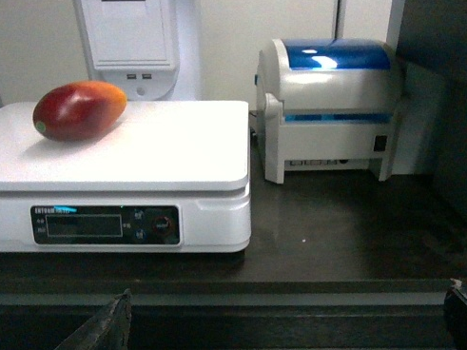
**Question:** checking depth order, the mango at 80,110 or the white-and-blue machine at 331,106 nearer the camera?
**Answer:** the mango

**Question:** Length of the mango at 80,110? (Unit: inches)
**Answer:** around 3.9 inches

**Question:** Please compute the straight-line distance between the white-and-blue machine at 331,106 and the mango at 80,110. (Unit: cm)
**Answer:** around 28.7 centimeters

